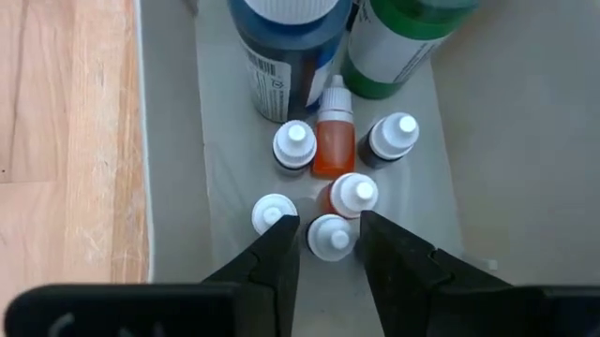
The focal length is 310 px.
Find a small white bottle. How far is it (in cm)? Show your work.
Position in the image: (332, 238)
Endpoints: (314, 221), (347, 254)
Size in the image = √((347 - 314)² + (254 - 221)²) = 47 px
Real size ≈ 1.8 cm
Distance from the camera = focal length · real size / size in the image = 310 · 1.8 / 47 = 11.9 cm
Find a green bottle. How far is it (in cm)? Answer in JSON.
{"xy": [400, 28], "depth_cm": 9.8}
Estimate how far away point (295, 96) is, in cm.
11.6
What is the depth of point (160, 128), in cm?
10.6
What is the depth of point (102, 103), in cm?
15.4
